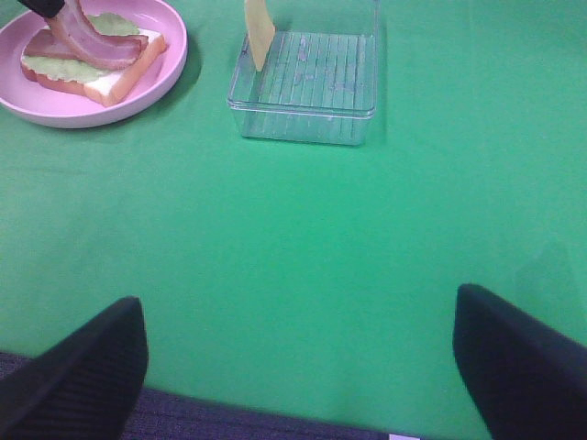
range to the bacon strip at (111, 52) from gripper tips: 44.2 cm
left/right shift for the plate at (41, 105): left: 24.6 cm
